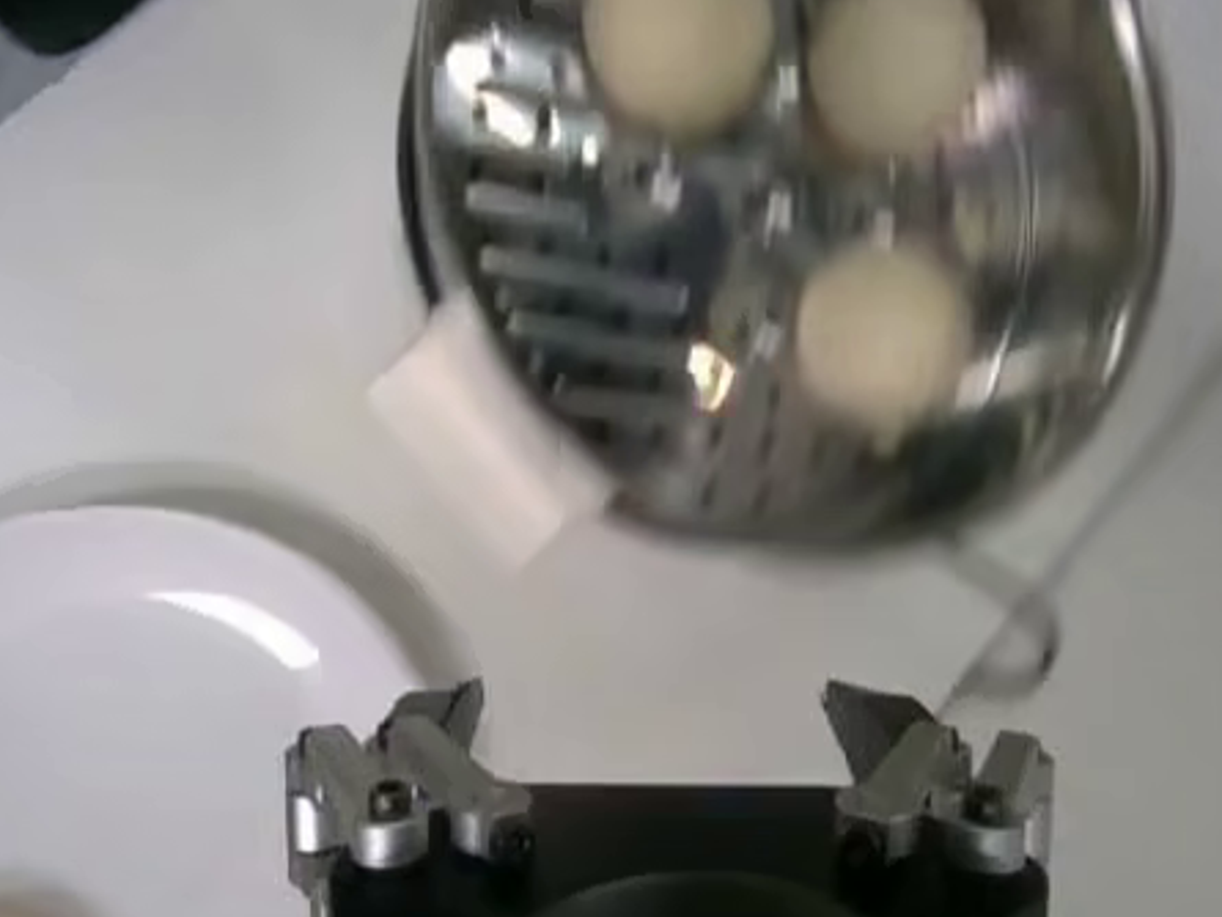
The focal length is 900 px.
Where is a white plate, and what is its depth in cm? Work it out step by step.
Position in the image: (39, 720)
Edge pixels: (71, 512), (71, 893)
Size in pixels = 893 - 512 = 381 px
Real size: about 18.6 cm
Depth = focal length * real size / size in pixels = 900 * 18.6 / 381 = 43.9 cm
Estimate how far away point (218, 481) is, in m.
0.452
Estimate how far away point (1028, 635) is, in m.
0.589
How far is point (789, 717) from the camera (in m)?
0.544
